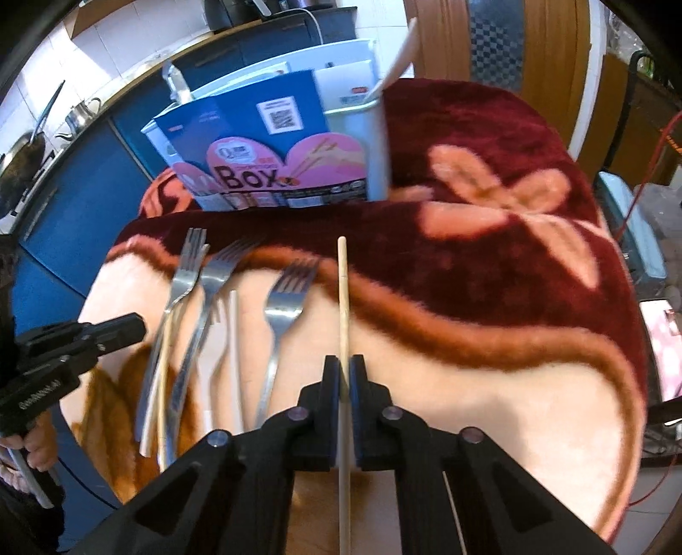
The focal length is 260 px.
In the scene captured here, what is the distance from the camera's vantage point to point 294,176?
0.160m

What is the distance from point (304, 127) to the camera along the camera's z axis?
0.403ft

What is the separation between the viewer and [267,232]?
187 mm

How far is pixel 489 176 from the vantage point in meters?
0.183

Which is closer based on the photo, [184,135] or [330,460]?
[330,460]

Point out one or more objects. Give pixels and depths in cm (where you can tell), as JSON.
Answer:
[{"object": "wooden chopstick", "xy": [343, 294], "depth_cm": 14.4}, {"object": "box", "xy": [366, 141], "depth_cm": 14.1}, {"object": "white spoon", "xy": [400, 62]}]

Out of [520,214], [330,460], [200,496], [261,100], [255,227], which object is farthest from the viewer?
[255,227]

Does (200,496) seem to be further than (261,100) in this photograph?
No

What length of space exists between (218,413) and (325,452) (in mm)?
94

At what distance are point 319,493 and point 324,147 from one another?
0.187 metres

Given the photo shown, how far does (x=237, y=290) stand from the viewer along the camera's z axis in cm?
16.6

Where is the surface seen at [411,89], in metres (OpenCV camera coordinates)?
(0.100, -0.298, 0.281)

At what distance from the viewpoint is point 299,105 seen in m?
0.109

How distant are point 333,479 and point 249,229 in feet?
0.591

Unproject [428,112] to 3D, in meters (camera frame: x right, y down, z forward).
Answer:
(0.101, -0.215, 0.237)

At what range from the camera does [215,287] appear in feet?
0.509

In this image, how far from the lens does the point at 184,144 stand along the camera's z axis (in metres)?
0.137

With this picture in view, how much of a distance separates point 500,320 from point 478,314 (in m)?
0.013
